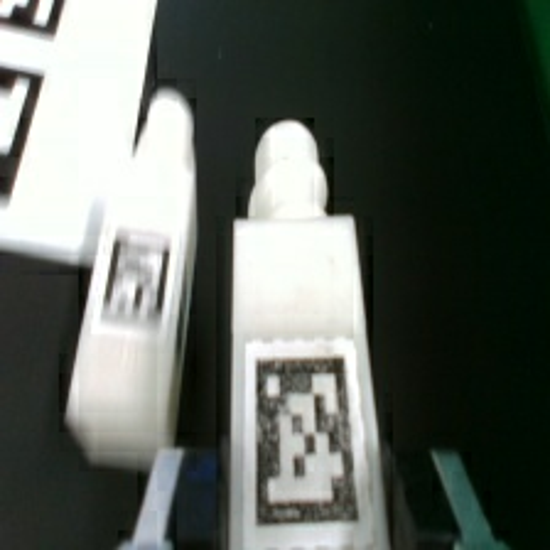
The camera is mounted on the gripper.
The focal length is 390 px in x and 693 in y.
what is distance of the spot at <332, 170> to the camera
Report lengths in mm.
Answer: It's roughly 197 millimetres from the lens.
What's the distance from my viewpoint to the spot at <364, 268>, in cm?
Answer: 18.4 centimetres or so.
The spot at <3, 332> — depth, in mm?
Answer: Around 150 millimetres.
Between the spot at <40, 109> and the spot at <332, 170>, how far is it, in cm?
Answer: Straight line: 13.9 centimetres.
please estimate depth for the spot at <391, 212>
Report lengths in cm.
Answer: It's 19.6 centimetres away.
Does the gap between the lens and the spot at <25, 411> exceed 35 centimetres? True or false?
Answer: False
